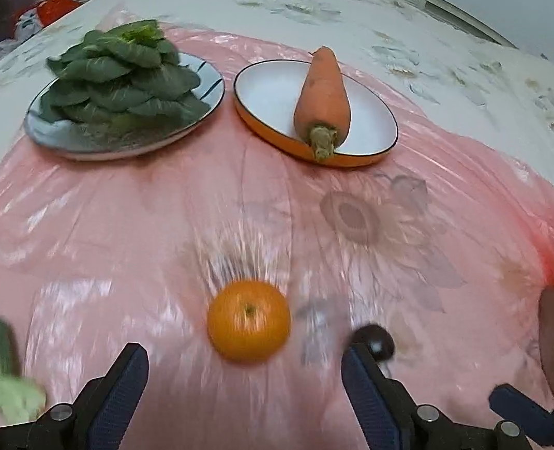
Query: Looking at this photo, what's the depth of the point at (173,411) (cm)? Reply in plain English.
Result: Close to 13.4 centimetres.
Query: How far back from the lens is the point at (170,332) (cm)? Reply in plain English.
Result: Around 15.7 centimetres.
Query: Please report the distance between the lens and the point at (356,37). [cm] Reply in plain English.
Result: Somewhere near 50.9 centimetres.
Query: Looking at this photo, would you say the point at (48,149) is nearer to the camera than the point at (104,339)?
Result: No
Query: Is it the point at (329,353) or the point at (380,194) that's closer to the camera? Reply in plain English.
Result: The point at (329,353), by the look of it.
